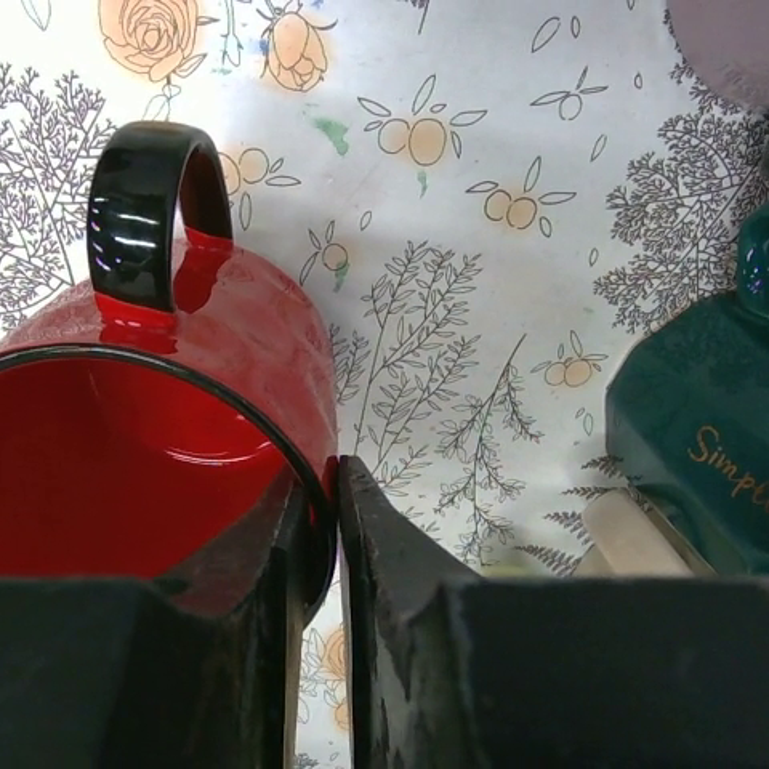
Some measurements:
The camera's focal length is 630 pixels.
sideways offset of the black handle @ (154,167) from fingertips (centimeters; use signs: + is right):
-2.7
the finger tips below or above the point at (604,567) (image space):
above
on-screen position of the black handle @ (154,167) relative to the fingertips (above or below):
above
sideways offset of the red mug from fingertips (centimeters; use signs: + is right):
-5.5
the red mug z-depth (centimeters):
18.0
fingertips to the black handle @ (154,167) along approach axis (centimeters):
1.4
